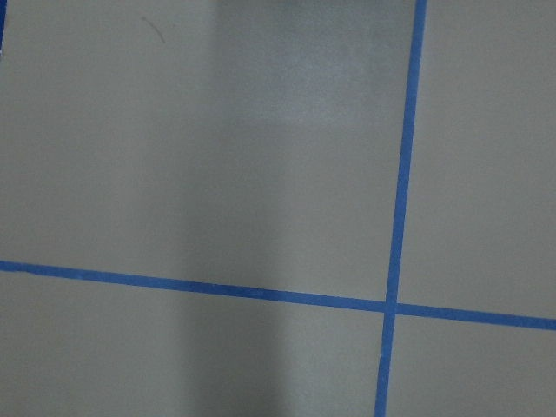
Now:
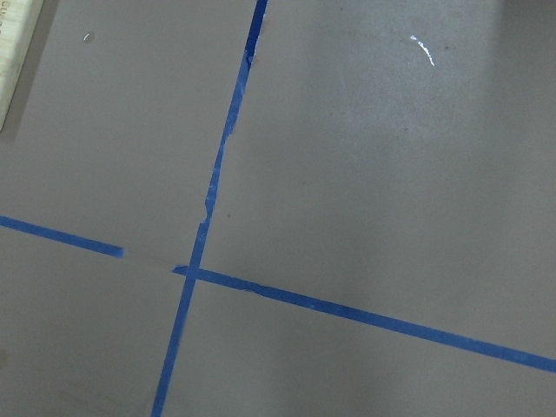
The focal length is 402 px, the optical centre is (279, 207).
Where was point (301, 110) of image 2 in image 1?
[52, 96]
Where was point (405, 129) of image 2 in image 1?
[146, 104]
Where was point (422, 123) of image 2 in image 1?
[160, 98]
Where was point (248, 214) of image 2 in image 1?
[13, 200]
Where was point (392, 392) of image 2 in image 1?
[157, 341]
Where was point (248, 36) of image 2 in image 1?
out of view
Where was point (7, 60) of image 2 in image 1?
out of view
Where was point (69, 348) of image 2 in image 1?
out of view
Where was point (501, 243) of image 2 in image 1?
[236, 198]
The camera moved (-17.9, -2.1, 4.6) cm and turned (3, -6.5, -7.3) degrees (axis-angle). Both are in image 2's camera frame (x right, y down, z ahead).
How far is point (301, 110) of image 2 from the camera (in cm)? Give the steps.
Same point in image 1: (52, 96)
Lens distortion: small
Without the rotation = (52, 96) rotated by (-3, 6.5, 7.3) degrees = (125, 100)
Disparity in x = 125 - 301 = -176 px
Pixels from centre = 125 - 279 = -154 px
Depth = (focal length * move right - pixels from centre * move ahead) / disparity = (402 * (-17.9) - (-154) * 4.6) / (-176) = (-7195.8 - (-708.4)) / (-176) = -6487.4 / (-176) = 36.9 cm
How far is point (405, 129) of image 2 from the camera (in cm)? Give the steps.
Same point in image 1: (146, 104)
Lens distortion: small
Without the rotation = (146, 104) rotated by (-3, 6.5, 7.3) degrees = (208, 116)
Disparity in x = 208 - 405 = -197 px
Pixels from centre = 208 - 279 = -71 px
Depth = (focal length * move right - pixels from centre * move ahead) / disparity = (402 * (-17.9) - (-71) * 4.6) / (-197) = (-7195.8 - (-326.6)) / (-197) = -6869.2 / (-197) = 34.9 cm
